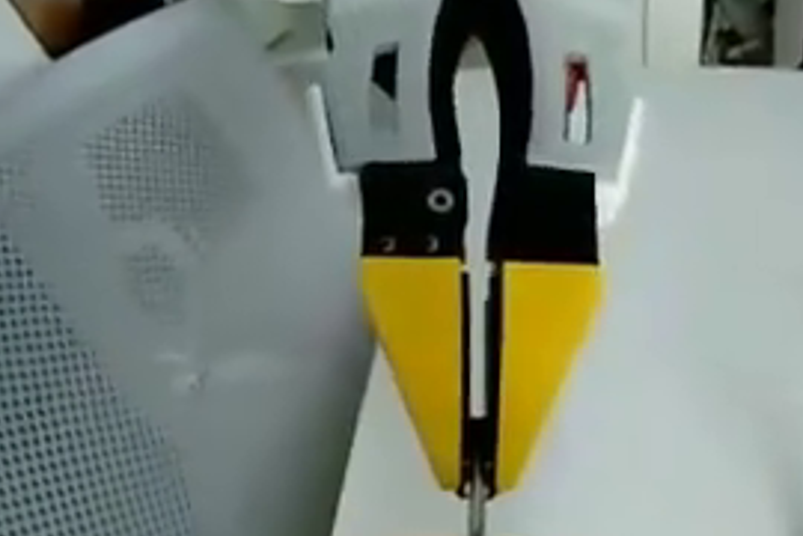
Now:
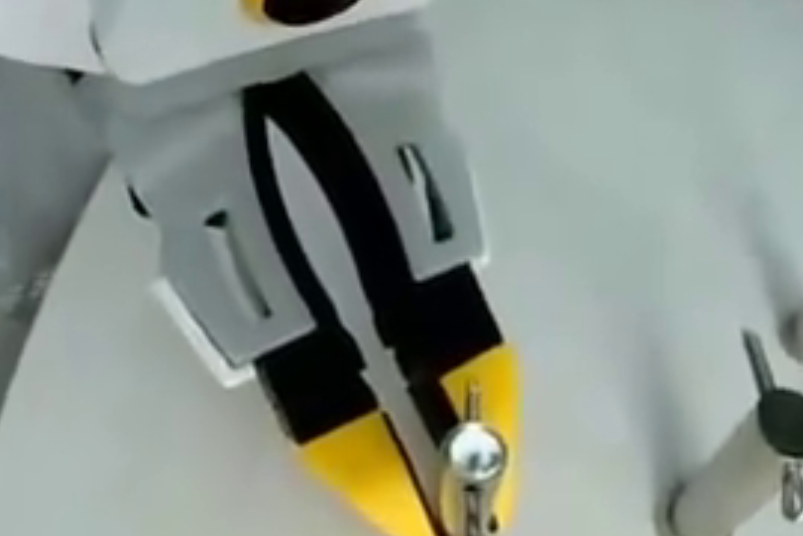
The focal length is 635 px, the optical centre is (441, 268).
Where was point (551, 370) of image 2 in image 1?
out of view
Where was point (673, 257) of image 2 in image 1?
out of view
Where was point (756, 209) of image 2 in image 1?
out of view
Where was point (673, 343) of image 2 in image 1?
out of view
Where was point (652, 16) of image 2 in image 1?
out of view
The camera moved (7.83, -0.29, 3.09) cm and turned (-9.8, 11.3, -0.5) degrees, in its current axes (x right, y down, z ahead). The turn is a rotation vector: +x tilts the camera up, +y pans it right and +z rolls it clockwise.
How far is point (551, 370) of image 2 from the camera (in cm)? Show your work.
Match in image 1: out of view, so can't triangulate
Depth by eye ≈ 21.0 cm
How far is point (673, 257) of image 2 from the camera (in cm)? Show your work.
Match in image 1: out of view, so can't triangulate
Depth by eye ≈ 24.9 cm
